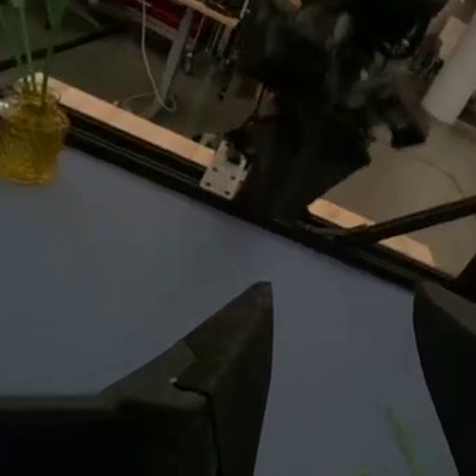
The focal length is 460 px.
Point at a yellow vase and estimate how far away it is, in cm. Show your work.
Location: (30, 117)
Endpoints: (29, 183), (32, 91)
Size in the image = √((32 − 29)² + (183 − 91)²) = 92 px
True size ≈ 10.2 cm
Distance from the camera = focal length × true size ÷ size in the image = 460 × 10.2 ÷ 92 = 51.0 cm
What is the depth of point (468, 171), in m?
4.725
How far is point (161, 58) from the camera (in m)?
3.660
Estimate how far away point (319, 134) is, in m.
0.328
